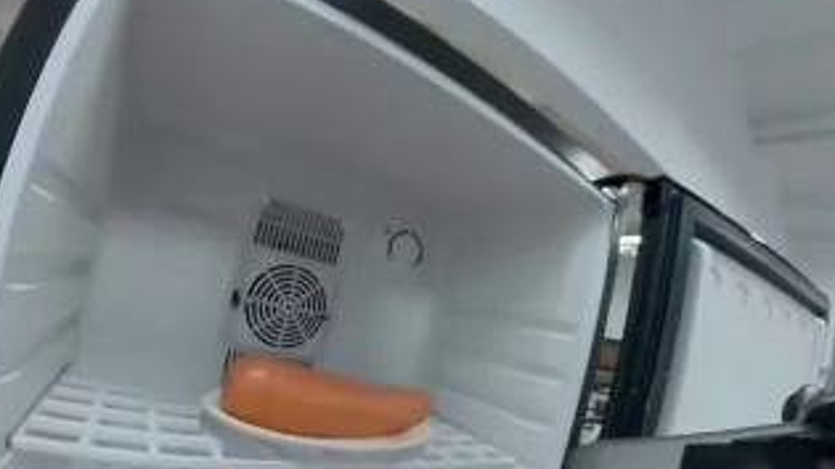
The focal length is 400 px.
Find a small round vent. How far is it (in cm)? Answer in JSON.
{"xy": [284, 298], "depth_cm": 37.3}
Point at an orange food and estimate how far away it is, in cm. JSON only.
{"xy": [277, 396], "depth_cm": 23.6}
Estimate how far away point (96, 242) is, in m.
0.262
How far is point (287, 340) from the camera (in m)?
0.377
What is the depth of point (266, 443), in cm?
22.7
